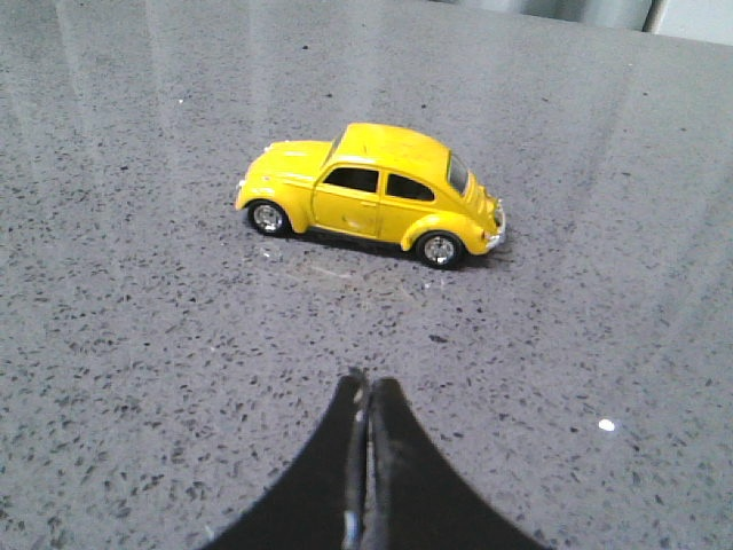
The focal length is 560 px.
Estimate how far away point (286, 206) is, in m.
0.221
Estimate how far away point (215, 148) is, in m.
0.286
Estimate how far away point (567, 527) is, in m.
0.145
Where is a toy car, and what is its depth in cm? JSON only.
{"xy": [387, 183], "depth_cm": 21.2}
